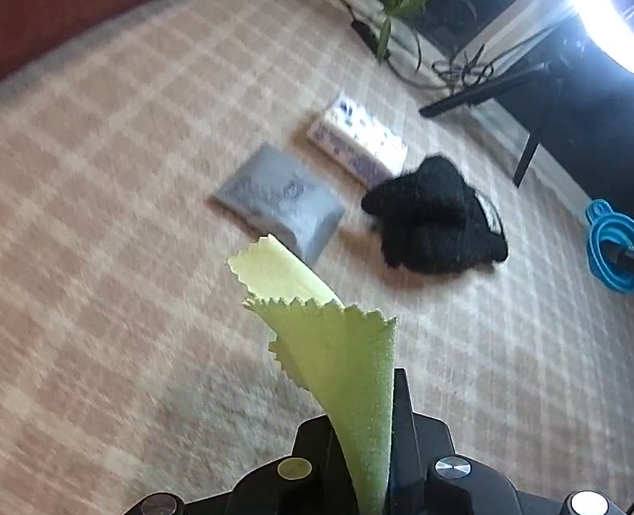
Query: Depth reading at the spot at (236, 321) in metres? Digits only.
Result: 0.215
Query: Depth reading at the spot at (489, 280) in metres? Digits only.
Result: 0.366
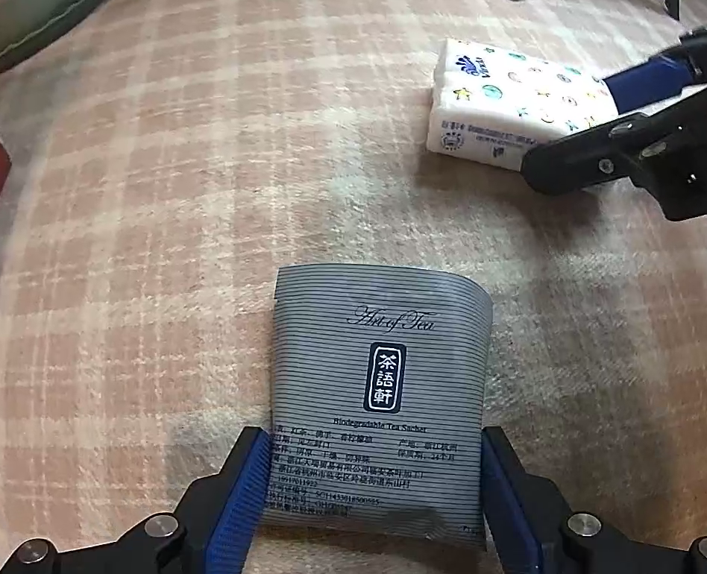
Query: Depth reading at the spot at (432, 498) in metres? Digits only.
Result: 0.098
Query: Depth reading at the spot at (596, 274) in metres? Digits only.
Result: 0.147
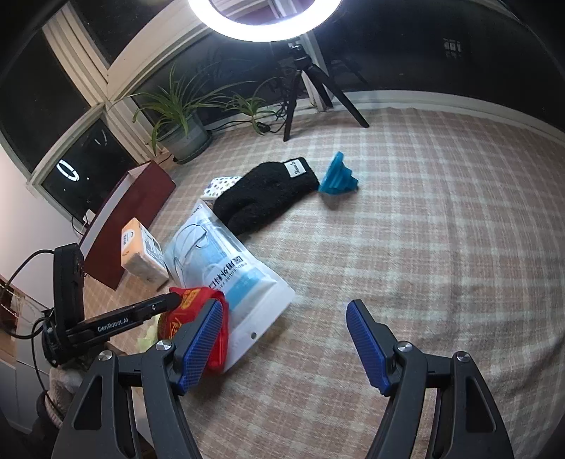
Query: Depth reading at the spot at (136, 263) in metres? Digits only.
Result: 0.275
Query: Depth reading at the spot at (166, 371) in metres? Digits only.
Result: 0.056
